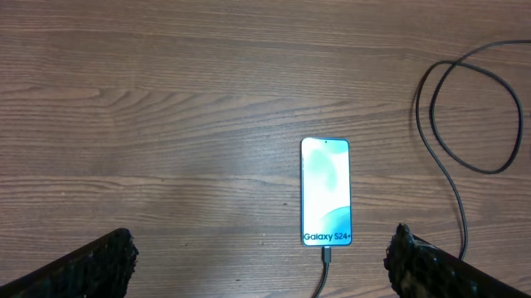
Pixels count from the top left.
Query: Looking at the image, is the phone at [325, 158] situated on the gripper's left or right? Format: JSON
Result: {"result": "right"}
